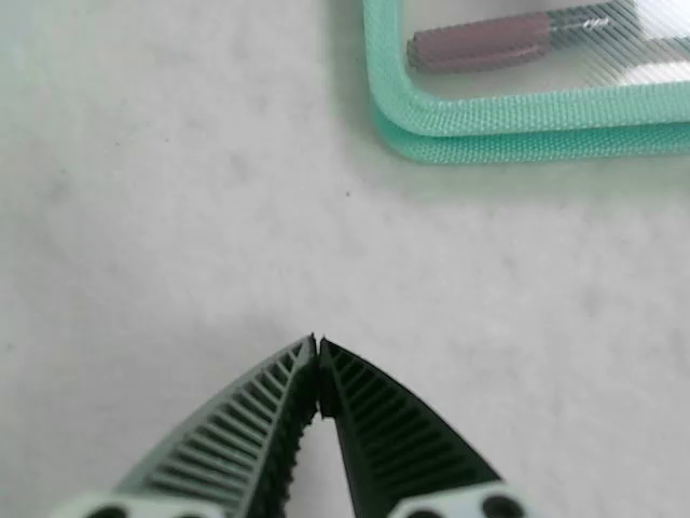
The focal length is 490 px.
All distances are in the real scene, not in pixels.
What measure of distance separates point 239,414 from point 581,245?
0.14 metres

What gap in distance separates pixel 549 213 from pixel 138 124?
0.17 meters

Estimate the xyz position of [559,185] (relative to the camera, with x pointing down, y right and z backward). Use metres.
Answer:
(-0.029, 0.082, -0.188)

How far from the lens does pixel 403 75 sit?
0.598ft

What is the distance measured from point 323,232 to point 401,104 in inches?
2.29

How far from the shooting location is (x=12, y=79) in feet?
0.72

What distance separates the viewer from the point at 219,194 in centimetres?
20.6

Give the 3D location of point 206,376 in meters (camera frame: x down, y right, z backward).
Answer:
(0.047, -0.057, -0.199)

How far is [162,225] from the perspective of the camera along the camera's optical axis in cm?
20.8

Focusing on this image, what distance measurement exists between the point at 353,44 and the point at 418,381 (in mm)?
139

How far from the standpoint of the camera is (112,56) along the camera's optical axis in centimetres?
21.6

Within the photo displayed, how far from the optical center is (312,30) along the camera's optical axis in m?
0.21

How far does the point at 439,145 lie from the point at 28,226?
0.591 feet

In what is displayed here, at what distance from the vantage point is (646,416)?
17.7 centimetres

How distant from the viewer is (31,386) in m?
0.21

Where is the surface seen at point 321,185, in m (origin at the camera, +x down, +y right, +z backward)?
(-0.031, -0.010, -0.200)

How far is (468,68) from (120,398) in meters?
0.19

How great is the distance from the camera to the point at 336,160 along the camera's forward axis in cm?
20.0
